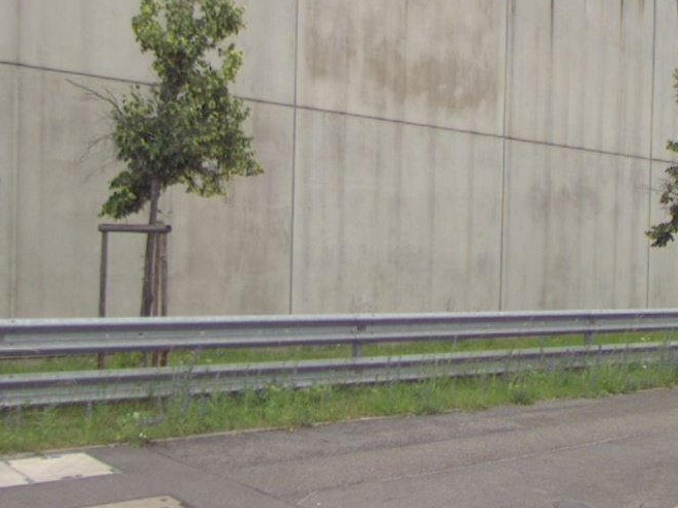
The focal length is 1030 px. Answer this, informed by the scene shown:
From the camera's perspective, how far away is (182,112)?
430 inches

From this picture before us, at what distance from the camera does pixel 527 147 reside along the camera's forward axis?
2017 cm

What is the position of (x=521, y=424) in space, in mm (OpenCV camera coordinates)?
(1674, 1509, 9394)

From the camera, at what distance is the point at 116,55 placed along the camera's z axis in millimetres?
14177

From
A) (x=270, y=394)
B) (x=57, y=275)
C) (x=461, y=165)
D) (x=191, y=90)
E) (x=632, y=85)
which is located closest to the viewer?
(x=270, y=394)

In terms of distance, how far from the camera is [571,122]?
21.0m

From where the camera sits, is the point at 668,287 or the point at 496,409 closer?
the point at 496,409

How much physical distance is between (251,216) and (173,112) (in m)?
4.67

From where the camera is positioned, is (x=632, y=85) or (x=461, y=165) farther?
(x=632, y=85)

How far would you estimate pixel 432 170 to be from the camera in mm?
18348

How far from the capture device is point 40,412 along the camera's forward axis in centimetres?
841

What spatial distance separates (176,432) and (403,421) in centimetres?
217

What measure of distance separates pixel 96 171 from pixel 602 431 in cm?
784

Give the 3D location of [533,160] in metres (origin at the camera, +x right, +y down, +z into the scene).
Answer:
(3.83, -1.77, 20.25)

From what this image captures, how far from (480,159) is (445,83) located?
1592 mm

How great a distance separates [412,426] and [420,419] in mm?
411

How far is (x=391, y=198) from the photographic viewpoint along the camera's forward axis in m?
17.7

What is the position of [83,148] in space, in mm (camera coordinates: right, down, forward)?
(-3453, -1376, 13853)

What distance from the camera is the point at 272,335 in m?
10.2

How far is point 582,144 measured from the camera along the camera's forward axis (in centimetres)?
2134

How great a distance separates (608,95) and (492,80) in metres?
3.75

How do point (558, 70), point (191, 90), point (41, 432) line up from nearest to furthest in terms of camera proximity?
point (41, 432)
point (191, 90)
point (558, 70)

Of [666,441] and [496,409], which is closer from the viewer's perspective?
[666,441]
